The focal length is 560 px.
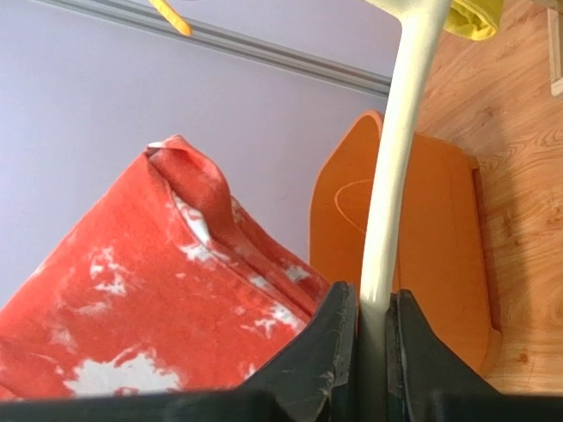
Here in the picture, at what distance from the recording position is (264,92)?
1.09 meters

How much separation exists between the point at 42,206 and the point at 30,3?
349 mm

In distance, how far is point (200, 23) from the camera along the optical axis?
1061 mm

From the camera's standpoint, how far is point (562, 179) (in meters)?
0.60

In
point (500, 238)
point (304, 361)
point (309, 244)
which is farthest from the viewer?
point (309, 244)

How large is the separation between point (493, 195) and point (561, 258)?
165 millimetres

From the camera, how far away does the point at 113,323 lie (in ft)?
1.41

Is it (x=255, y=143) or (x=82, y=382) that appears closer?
(x=82, y=382)

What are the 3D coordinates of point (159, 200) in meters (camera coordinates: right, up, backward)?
(-0.083, 0.007, -0.410)

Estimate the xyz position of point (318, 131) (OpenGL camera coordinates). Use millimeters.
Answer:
(77, 156, -1105)

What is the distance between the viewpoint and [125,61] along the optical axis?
102.7 centimetres

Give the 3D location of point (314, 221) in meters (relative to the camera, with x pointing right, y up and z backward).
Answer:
(0.057, -0.017, -0.927)

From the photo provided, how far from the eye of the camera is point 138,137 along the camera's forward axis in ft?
3.27

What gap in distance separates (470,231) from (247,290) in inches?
15.78

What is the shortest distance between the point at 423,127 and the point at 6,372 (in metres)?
0.74

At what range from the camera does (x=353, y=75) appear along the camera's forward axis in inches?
44.95

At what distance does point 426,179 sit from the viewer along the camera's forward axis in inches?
27.59

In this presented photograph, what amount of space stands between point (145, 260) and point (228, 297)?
6.5 centimetres

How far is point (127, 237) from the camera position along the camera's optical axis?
42.3 cm

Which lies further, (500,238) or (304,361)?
(500,238)

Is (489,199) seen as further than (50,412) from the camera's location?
Yes

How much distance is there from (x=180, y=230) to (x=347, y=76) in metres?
0.82

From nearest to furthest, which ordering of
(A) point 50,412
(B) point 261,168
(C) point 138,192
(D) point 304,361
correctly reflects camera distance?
(A) point 50,412
(D) point 304,361
(C) point 138,192
(B) point 261,168
